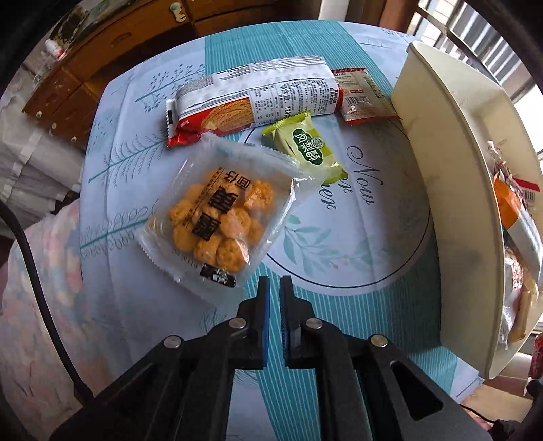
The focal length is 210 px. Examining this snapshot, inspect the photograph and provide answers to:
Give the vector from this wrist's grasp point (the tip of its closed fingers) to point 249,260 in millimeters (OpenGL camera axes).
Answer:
(-14, 15, -9)

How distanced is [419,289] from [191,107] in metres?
0.27

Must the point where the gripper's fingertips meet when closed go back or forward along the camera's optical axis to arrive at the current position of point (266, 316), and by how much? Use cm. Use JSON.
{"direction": "back", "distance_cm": 4.7}

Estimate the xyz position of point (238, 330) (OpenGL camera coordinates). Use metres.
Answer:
(-0.012, -0.038, -0.072)

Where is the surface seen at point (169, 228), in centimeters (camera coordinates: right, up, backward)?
(-7.3, 0.1, -14.1)

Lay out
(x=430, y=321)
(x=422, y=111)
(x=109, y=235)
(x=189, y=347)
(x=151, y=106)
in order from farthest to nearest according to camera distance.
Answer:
(x=151, y=106) → (x=109, y=235) → (x=430, y=321) → (x=422, y=111) → (x=189, y=347)

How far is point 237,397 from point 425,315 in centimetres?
19.9

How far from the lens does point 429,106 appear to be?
0.12 m

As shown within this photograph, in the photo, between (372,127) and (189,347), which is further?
(372,127)

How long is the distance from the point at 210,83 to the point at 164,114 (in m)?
0.08

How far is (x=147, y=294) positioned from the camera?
0.558 ft

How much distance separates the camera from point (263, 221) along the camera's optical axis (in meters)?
0.14

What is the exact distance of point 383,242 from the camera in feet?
0.54

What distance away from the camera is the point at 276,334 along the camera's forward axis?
16.0cm

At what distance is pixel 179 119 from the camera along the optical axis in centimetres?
15.1

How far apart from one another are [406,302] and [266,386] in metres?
0.15

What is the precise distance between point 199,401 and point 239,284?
98 mm

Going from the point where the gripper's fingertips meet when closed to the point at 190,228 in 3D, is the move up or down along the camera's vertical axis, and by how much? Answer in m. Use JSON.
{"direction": "up", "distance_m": 0.036}

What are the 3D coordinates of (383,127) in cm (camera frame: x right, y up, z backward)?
(12.0, 10.9, -17.9)

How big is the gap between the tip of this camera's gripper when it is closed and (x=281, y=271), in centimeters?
3.8

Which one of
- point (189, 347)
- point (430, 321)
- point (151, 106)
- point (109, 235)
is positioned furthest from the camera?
point (151, 106)

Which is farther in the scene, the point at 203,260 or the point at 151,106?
the point at 151,106

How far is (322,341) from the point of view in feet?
0.21

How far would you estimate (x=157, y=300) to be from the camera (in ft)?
0.55

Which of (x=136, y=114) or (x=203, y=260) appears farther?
(x=136, y=114)

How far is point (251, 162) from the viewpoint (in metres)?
0.15

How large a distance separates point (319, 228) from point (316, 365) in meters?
0.12
